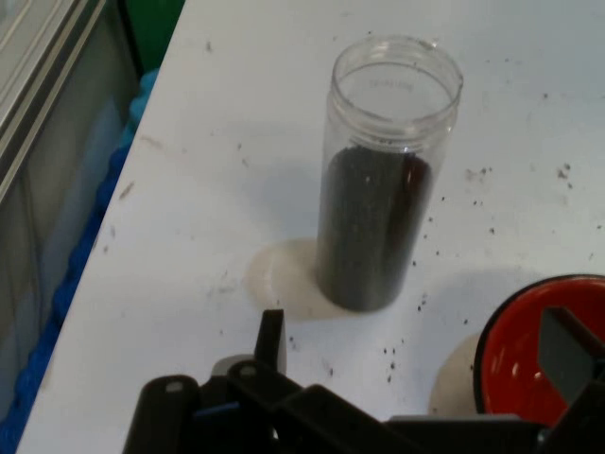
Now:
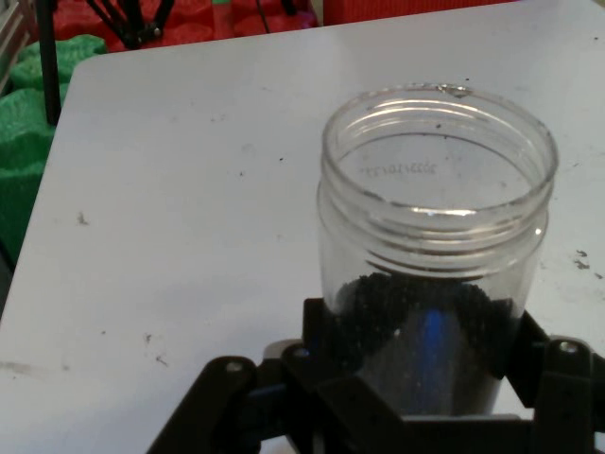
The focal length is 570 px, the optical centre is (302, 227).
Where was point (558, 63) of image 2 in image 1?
out of view
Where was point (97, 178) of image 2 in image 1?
[225, 15]
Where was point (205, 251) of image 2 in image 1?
[291, 95]
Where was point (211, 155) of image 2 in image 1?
[315, 16]
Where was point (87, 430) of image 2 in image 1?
[192, 191]
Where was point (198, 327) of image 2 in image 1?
[273, 148]
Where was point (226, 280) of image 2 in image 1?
[300, 120]
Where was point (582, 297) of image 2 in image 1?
[550, 198]
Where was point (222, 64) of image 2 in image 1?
out of view
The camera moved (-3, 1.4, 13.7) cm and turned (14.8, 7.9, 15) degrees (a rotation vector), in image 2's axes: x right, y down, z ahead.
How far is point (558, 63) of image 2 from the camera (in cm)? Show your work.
Same point in image 1: out of view, so can't triangulate
Depth by eye ≈ 56.5 cm
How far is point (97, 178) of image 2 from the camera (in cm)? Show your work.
Same point in image 1: (225, 15)
Lens distortion: small
Without the rotation = (225, 15) rotated by (-14.8, -7.9, -15) degrees = (117, 202)
Parallax in y = 202 − 178 = 24 px
Pixels from centre = 202 − 227 = -25 px
Depth = (focal length × move down − pixels from centre × move ahead) / parallax = (570 × 1.4 − (-25) × 13.7) / 24 = (798 − (-342.5)) / 24 = 1140.5 / 24 = 47.5 cm
